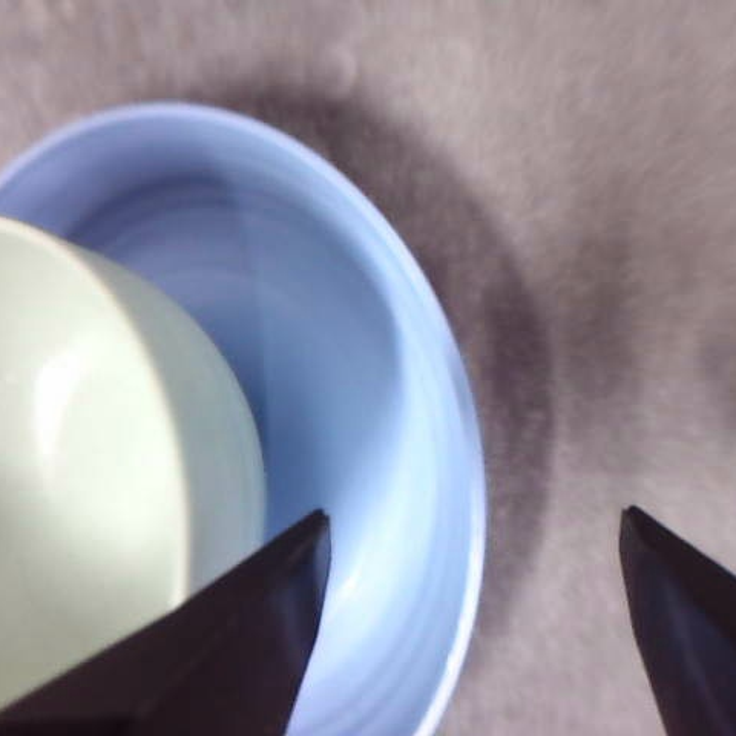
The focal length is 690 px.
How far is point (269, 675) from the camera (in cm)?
9.5
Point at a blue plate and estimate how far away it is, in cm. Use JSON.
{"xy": [385, 384], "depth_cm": 19.0}
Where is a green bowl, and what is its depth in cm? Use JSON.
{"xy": [78, 459], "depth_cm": 21.0}
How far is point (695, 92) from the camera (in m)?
0.165
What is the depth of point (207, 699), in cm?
7.8
